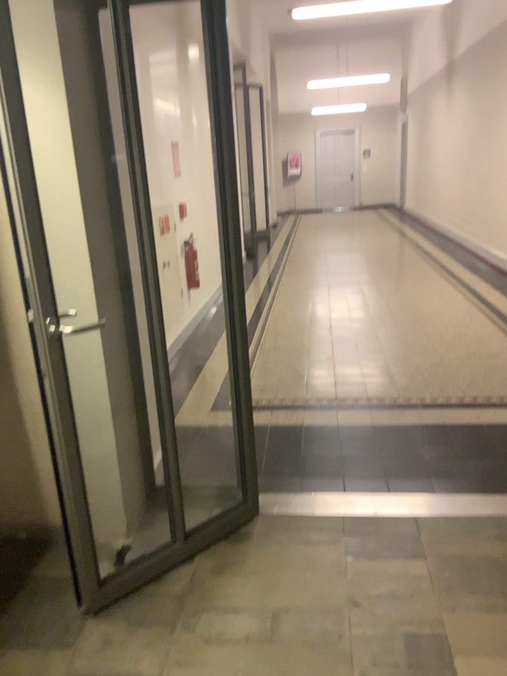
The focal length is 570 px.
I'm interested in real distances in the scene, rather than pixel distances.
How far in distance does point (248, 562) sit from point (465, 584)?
0.80 metres

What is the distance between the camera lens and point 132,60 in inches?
70.5

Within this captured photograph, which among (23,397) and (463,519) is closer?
(23,397)

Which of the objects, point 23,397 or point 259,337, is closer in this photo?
point 23,397

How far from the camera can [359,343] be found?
4544 millimetres

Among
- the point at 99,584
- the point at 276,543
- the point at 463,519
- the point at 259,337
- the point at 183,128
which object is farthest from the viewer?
the point at 259,337

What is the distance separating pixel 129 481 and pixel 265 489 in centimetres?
61

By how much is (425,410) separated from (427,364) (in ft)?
2.58

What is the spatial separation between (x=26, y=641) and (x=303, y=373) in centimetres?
247

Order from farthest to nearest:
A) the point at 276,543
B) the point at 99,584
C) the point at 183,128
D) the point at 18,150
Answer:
the point at 276,543 > the point at 183,128 > the point at 99,584 > the point at 18,150

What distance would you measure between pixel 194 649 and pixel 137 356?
103 cm

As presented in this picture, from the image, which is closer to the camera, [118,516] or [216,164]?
[216,164]

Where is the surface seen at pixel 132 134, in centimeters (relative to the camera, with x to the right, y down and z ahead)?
(-39, -65, 183)

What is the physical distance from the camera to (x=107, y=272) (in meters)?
2.20

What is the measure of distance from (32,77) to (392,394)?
2811 millimetres

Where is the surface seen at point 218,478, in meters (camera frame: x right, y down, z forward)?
(-0.16, 0.64, 2.62)

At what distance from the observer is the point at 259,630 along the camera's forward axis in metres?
1.88

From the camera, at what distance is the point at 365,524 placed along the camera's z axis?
242 cm

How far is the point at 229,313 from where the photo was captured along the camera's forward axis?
2.34 m

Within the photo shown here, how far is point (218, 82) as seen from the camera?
202 centimetres

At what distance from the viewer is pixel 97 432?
2296 mm

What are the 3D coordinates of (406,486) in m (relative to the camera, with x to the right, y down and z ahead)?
(0.69, 0.68, 2.62)

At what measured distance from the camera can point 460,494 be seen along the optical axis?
8.45 feet
